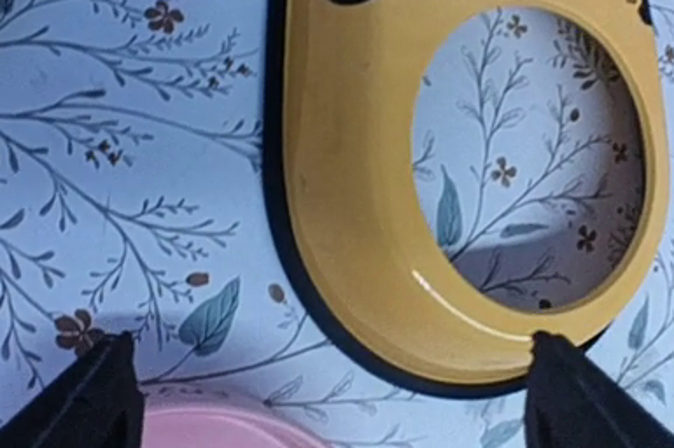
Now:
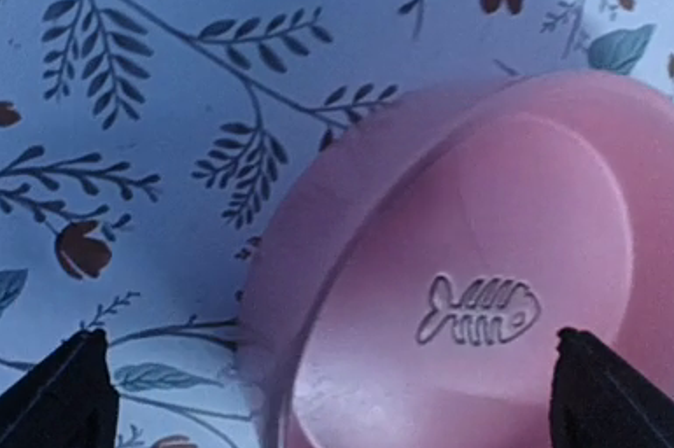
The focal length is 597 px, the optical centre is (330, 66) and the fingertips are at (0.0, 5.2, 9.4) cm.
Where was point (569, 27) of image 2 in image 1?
[154, 329]
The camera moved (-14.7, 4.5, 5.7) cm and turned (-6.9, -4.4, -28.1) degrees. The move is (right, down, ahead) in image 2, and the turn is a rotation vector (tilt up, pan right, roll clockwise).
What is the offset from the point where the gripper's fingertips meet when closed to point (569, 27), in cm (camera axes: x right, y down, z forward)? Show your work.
Same point in image 1: (154, 329)
Lens distortion: too large to triangulate
Depth by eye ≈ 15.5 cm
Right of the camera ≈ 6.6 cm
Down from the camera ≈ -1.1 cm
From the fingertips = (right, down, depth) − fingertips = (6.6, -1.1, 15.5) − (0.0, 5.2, 9.4) = (6.6, -6.3, 6.1) cm
Between the fingers? no
